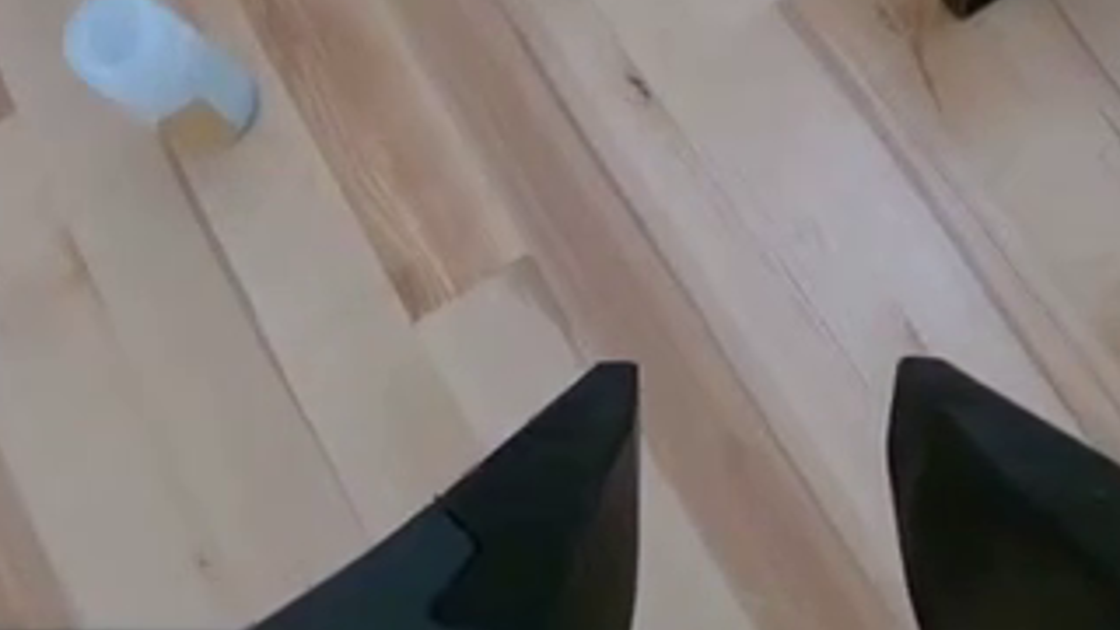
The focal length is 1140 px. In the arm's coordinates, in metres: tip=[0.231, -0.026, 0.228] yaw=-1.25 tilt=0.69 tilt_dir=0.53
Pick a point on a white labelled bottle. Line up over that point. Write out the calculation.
White labelled bottle: at (145, 57)
Going straight down, the gripper lands at: (828, 529)
Offset right in the image ≈ -0.194 m
Offset up in the image ≈ 0.131 m
Image right, in the arm's axes = (cos(yaw), sin(yaw)) = (cos(-1.25), sin(-1.25)) = (0.315, -0.949)
Image up, in the arm's axes = (-sin(yaw), cos(yaw)) = (0.949, 0.315)
Move = offset right * image right + offset up * image up = -0.194 * (0.315, -0.949) + 0.131 * (0.949, 0.315) = (0.063, 0.225) m
Goal = tip + move = (0.231, -0.026) + (0.063, 0.225) = (0.294, 0.199) m
Distance to move = sqrt(0.063^2 + 0.225^2) = 0.234 m
Lined up before moving (within 0.02 m)? 0.234 >= 0.02, so no
